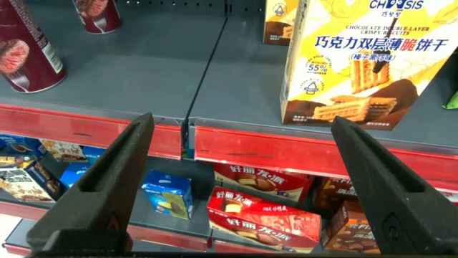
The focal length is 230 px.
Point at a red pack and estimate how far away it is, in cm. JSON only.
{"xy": [280, 226], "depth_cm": 49.1}
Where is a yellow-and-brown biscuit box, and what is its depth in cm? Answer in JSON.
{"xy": [373, 46], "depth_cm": 18.5}
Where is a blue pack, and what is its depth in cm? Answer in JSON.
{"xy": [76, 168], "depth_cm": 55.4}
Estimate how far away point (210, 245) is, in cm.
59.8
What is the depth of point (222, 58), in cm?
35.0
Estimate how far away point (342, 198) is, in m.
0.568
